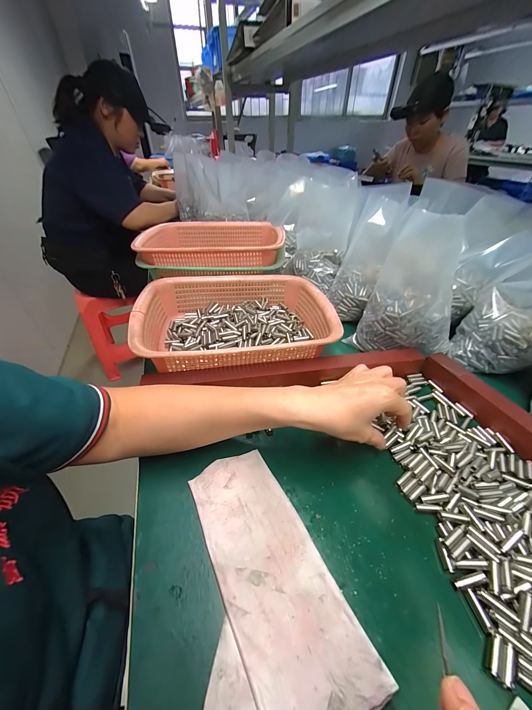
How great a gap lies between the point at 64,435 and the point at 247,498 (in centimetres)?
17.1

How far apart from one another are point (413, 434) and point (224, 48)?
1672 millimetres

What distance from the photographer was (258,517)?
0.822ft

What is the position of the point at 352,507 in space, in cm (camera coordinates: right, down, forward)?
(8.7, 15.3, 26.1)

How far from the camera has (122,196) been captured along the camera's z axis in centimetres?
89.4

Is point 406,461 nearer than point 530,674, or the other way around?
point 530,674

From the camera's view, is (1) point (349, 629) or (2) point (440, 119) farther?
(2) point (440, 119)

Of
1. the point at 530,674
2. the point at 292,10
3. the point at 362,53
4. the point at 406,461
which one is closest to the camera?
the point at 530,674

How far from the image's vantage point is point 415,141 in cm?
118.6

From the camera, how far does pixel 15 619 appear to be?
0.510 feet

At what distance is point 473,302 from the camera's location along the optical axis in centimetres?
42.4

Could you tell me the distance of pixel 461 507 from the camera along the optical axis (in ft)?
0.832

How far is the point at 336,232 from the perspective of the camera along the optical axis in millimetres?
516

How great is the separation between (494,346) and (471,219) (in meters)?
0.208

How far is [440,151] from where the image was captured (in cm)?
117.4

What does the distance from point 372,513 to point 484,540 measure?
9.2cm

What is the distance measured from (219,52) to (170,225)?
1171 millimetres

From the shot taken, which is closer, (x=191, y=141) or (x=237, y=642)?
(x=237, y=642)

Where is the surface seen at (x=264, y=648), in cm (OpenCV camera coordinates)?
(-0.1, 20.9, 18.7)

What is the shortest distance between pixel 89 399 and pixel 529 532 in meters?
0.408

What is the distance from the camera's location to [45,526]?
8.33 inches

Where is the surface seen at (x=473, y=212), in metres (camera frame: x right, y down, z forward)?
(0.328, -0.224, 0.412)

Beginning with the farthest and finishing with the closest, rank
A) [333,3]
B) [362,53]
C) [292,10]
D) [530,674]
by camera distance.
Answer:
[362,53]
[292,10]
[333,3]
[530,674]
